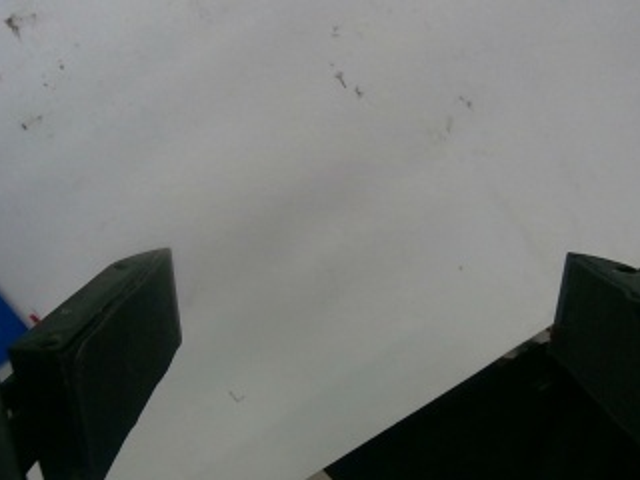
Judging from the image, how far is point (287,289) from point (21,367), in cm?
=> 15.7
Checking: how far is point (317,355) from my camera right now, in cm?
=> 22.2
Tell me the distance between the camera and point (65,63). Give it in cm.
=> 19.1
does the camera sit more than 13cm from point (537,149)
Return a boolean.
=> True
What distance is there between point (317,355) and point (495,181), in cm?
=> 12.4
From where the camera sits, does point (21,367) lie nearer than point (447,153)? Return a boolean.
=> True
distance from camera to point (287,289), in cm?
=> 21.5
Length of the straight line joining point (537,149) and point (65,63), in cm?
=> 22.3
